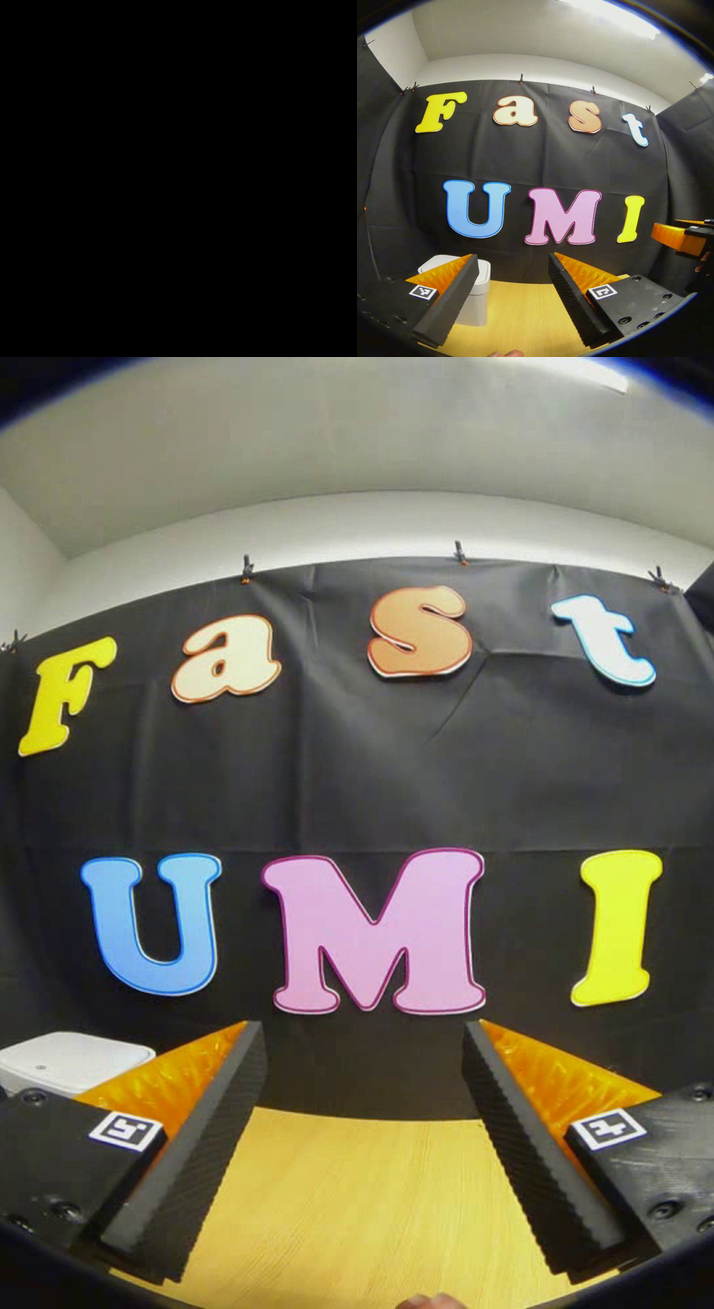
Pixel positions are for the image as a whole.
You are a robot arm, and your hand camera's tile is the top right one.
| the spot at pixel x=507, y=221 distance to camera | 709 millimetres |
| the spot at pixel x=615, y=89 compared to the spot at pixel x=450, y=167, nearer | the spot at pixel x=450, y=167 |
| the spot at pixel x=438, y=198 vs the spot at pixel x=601, y=274 nearer | the spot at pixel x=601, y=274 |
